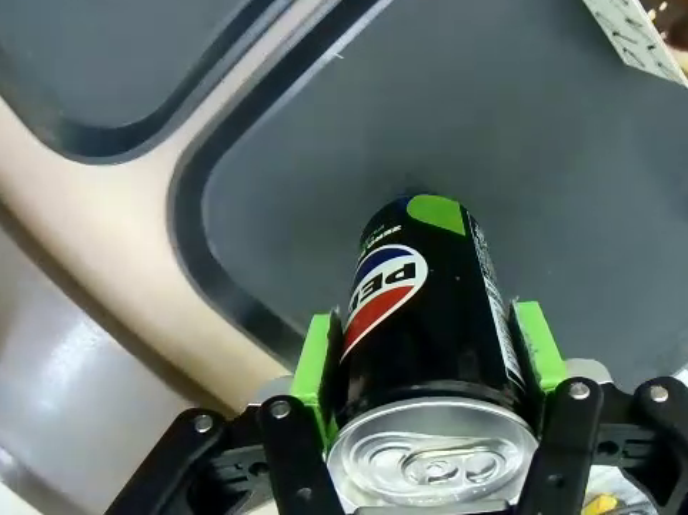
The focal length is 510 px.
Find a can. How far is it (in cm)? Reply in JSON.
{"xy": [436, 432], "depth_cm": 9.3}
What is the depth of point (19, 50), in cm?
18.7
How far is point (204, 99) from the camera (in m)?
0.203
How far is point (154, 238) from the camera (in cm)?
22.9
